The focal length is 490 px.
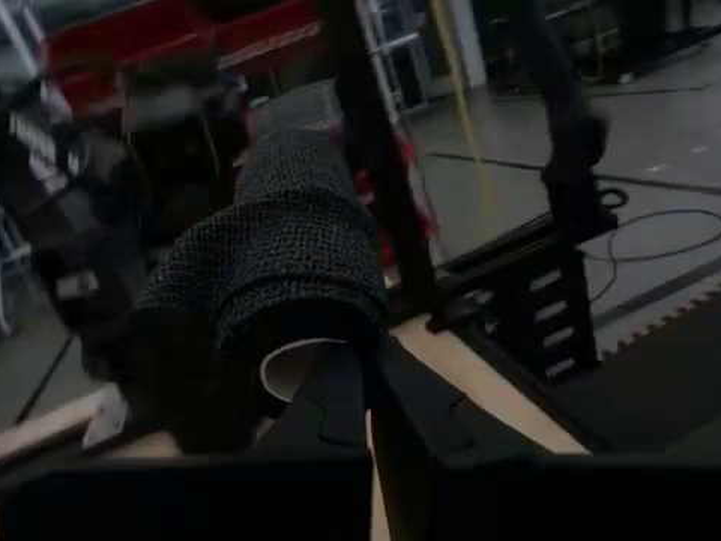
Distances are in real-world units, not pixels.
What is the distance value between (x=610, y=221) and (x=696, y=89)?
4380mm

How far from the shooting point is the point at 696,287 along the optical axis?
5.853 ft

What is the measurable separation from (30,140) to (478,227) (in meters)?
2.730

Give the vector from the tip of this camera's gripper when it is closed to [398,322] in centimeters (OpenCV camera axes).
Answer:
(4.4, 4.6, 51.0)

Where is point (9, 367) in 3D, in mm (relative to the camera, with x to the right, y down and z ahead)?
(-2637, 729, 3467)

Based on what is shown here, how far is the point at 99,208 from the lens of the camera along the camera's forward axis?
0.384 meters

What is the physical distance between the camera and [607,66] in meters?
4.949

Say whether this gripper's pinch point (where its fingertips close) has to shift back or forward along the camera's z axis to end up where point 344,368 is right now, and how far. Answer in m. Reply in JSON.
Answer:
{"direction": "back", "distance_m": 0.025}

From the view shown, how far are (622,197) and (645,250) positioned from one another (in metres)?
1.701

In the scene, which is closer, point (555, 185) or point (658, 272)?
point (555, 185)

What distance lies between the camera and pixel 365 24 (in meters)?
0.513

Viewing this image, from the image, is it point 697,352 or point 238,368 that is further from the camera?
point 697,352

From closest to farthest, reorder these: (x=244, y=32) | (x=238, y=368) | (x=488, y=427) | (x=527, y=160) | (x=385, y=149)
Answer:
(x=488, y=427), (x=238, y=368), (x=385, y=149), (x=244, y=32), (x=527, y=160)

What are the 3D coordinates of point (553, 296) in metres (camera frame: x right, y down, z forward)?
(0.256, 0.035, 0.663)

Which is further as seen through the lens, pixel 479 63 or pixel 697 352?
pixel 479 63

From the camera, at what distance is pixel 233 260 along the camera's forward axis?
0.117 meters

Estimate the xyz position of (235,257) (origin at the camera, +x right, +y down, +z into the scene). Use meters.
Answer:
(-0.031, -0.003, 0.117)

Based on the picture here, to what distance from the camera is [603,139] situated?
612 mm

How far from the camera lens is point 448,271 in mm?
664

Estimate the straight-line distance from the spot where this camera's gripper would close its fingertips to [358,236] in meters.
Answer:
0.031

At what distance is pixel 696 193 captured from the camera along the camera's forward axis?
8.151ft

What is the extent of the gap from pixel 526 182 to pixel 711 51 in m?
3.012

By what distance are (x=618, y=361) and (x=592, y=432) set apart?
136.1 centimetres

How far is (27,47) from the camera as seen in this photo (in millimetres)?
1554

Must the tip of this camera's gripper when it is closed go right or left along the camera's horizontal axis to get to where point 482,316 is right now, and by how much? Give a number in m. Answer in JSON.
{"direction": "right", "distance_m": 0.148}

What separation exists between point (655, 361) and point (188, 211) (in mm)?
1605

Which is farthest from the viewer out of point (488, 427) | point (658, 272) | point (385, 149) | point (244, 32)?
point (658, 272)
